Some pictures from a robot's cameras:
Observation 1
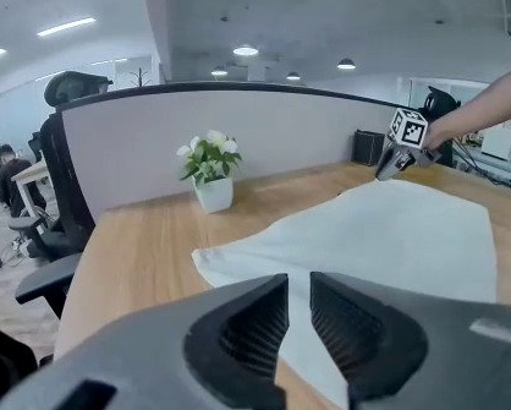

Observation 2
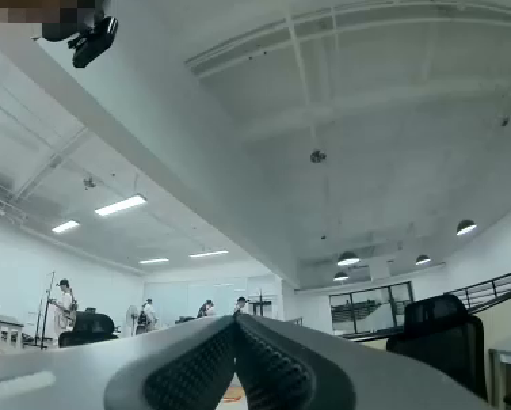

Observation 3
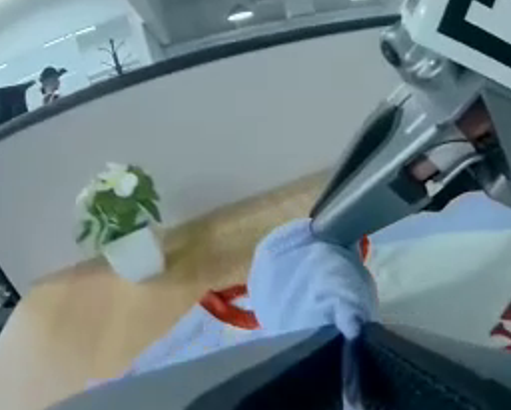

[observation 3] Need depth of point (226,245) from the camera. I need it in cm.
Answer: 41.6 centimeters.
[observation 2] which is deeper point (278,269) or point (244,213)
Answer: Point (278,269) is more distant.
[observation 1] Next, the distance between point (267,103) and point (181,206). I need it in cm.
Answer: I'd say 32.4 centimeters.
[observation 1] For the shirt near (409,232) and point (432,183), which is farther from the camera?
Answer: Point (432,183) lies farther out.
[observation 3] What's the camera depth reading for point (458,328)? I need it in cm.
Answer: Around 17.2 centimeters.
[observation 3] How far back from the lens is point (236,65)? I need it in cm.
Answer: The camera is 45.9 centimeters from point (236,65).
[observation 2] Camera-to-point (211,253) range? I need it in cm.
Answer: It's 587.6 centimeters away.
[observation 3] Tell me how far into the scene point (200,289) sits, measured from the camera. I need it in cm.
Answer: The depth is 34.8 centimeters.
